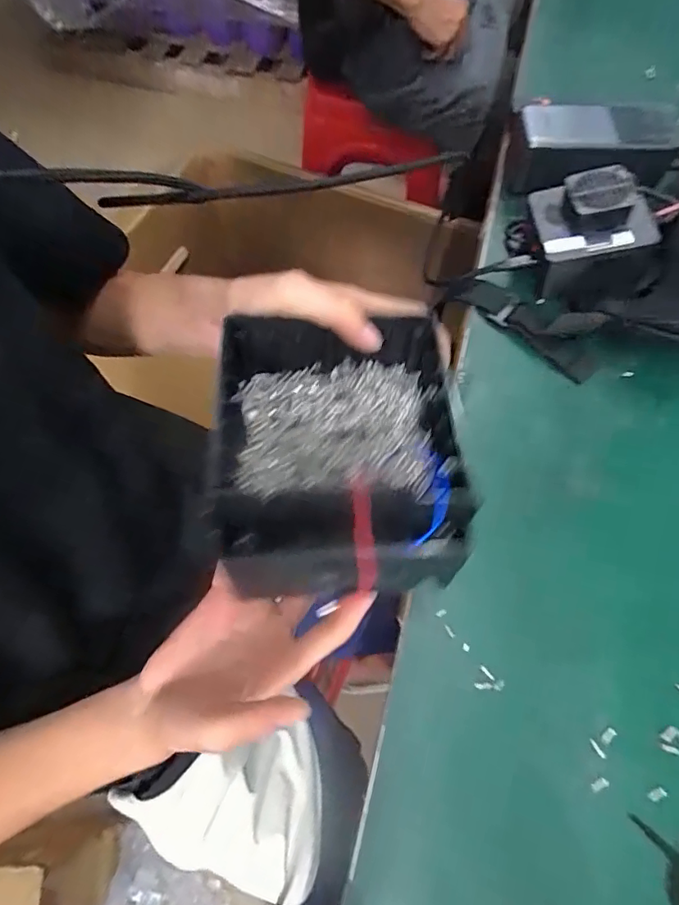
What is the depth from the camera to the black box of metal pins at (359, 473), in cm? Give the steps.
Opposite edges: (381, 316), (382, 594)
Actual size across the view ≈ 14.4 cm
Size in pixels = √((382 - 381)² + (594 - 316)²) = 278 px
Focal length ≈ 520 px
Distance = focal length × actual size / size in pixels = 520 × 14.4 / 278 = 26.9 cm
